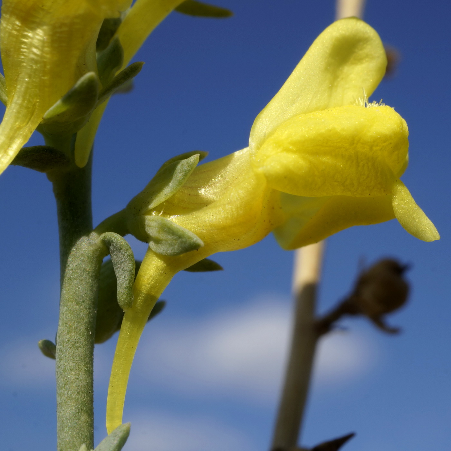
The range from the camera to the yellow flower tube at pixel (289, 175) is 5.0 centimeters.
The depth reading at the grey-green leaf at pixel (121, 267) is 4.8 centimeters.
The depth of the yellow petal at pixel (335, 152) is 5.1 centimeters.
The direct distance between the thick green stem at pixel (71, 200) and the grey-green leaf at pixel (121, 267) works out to 0.5 centimeters.
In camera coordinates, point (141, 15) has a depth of 5.3 centimeters.
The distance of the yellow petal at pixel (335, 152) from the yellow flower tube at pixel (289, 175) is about 0.3 centimeters.
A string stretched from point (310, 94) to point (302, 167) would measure 0.5 centimeters.
